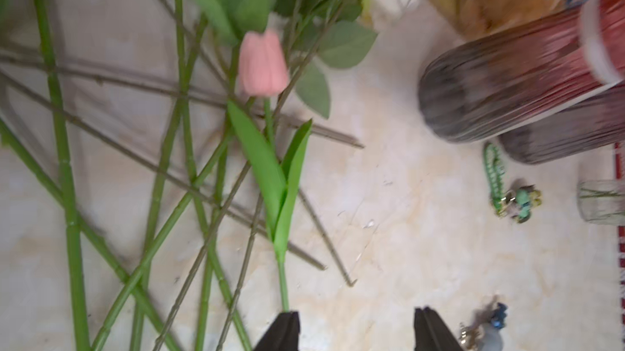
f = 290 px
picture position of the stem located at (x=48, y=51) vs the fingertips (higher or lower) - Higher.
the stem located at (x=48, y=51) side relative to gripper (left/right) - Left.
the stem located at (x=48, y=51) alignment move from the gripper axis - Left 0.190m, up 0.065m.
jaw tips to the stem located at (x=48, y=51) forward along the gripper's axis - 0.125m.
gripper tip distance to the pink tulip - 0.166m.
